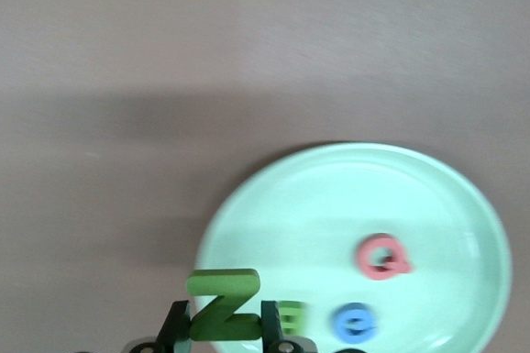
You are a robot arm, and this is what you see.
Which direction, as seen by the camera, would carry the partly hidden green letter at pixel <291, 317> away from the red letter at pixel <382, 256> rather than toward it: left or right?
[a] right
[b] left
[b] left
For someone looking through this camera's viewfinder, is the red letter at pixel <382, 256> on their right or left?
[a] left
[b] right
[b] right
